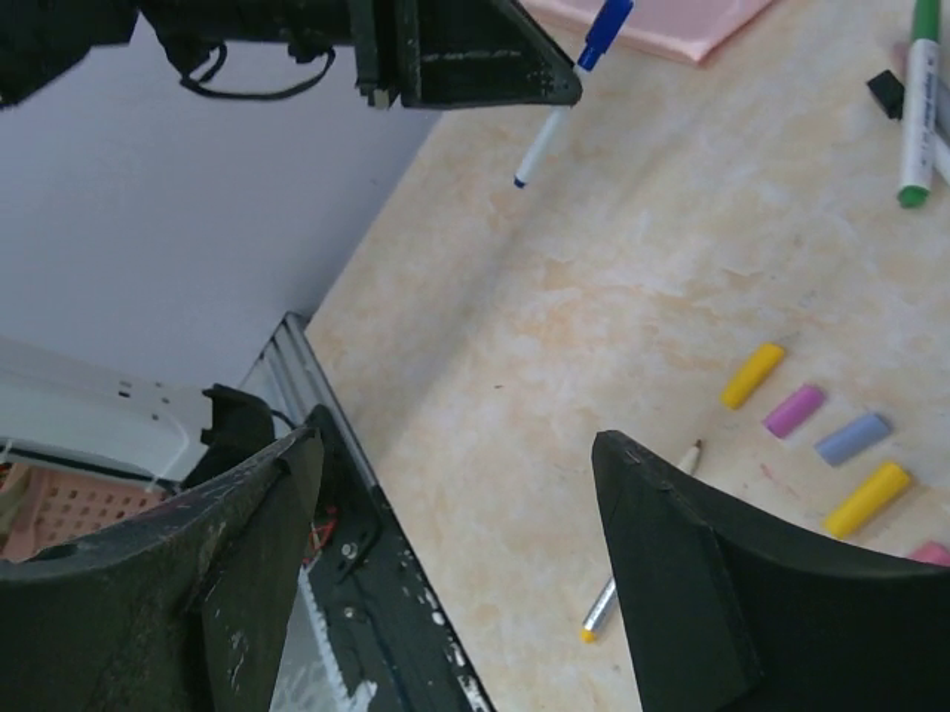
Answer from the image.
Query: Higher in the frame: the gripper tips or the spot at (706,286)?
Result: The spot at (706,286).
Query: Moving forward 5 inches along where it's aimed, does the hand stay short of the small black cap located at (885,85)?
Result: Yes.
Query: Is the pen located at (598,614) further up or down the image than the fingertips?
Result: Down.
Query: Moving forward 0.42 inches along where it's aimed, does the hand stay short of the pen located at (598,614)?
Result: Yes.
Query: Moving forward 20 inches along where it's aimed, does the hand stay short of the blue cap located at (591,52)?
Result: No.
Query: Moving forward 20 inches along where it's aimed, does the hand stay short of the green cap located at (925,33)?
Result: No.
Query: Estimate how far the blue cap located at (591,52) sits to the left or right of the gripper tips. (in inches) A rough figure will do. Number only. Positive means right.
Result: +2
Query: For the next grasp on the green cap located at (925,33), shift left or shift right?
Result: right
